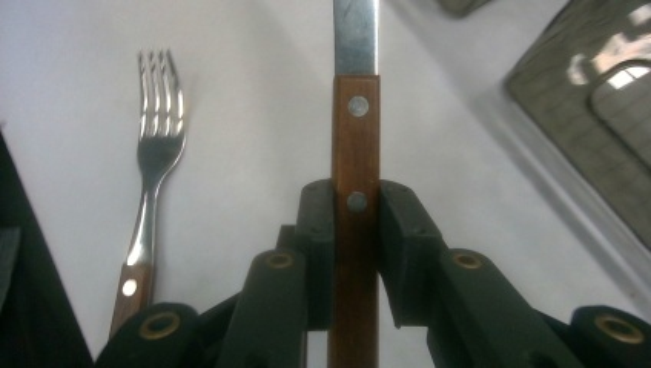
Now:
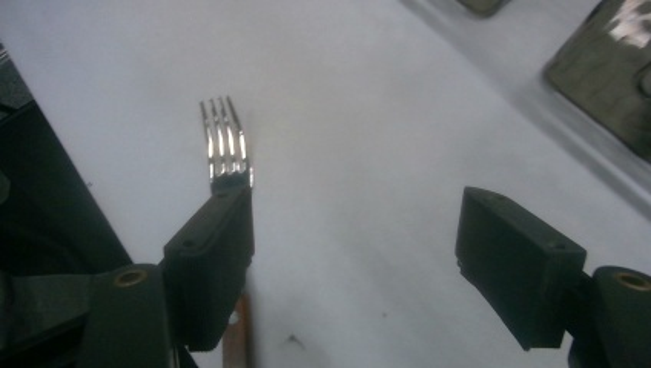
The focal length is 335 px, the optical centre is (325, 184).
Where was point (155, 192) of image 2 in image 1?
[77, 143]
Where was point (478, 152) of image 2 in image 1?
[426, 151]
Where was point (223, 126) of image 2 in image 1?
[165, 84]
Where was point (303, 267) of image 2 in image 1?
[221, 245]
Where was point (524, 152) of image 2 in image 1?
[472, 158]
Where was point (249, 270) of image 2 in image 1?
[163, 240]
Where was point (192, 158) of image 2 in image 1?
[125, 113]
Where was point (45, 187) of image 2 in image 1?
out of view
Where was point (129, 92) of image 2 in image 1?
[69, 33]
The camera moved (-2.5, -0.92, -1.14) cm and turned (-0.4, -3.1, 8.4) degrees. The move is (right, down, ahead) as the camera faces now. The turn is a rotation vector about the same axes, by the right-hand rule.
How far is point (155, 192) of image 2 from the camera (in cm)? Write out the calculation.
Match in image 1: (77, 143)
Lens distortion: small
Corrected for the turn = (77, 143) rotated by (0.4, 3.1, -8.4) degrees = (101, 176)
Disparity in x = 101 - 155 = -54 px
Pixels from centre = 101 - 325 = -224 px
Depth = (focal length * move right - pixels from centre * move ahead) / disparity = (335 * (-2.5) - (-224) * (-1.14)) / (-54) = (-837.5 - 255.36) / (-54) = -1092.86 / (-54) = 20.2 cm
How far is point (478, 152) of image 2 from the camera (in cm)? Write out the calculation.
Match in image 1: (426, 151)
Lens distortion: small
Corrected for the turn = (426, 151) rotated by (0.4, 3.1, -8.4) degrees = (440, 132)
Disparity in x = 440 - 478 = -38 px
Pixels from centre = 440 - 325 = 115 px
Depth = (focal length * move right - pixels from centre * move ahead) / disparity = (335 * (-2.5) - 115 * (-1.14)) / (-38) = (-837.5 - (-131.1)) / (-38) = -706.4 / (-38) = 18.6 cm
